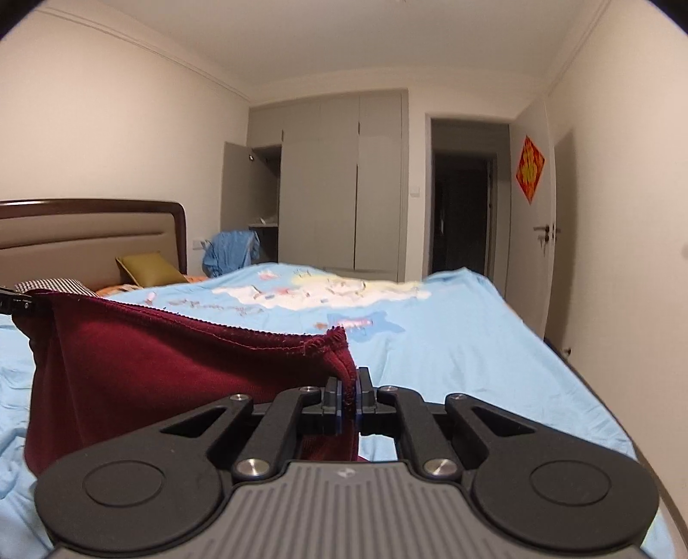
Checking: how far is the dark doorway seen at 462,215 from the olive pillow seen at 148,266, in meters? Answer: Around 3.99 meters
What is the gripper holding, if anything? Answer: It is holding the edge of a dark red piece of fabric.
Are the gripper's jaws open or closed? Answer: The gripper's jaws are closed, or very nearly so, at the edge of a piece of fabric.
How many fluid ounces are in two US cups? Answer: Two US cups hold 16 US fluid ounces.
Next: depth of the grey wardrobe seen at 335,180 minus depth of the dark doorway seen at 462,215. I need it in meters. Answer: Around -1.25 meters
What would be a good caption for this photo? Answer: A gripper holds up a dark red piece of fabric over a bed in a bedroom.
